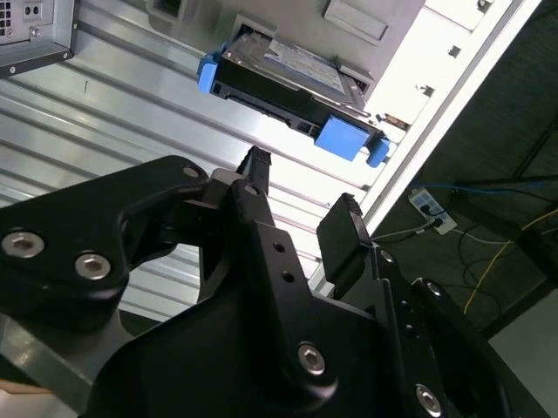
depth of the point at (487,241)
roughly 56.6 inches

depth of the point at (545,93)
roughly 43.6 inches

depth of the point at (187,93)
roughly 13.8 inches

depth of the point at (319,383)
roughly 2.4 inches

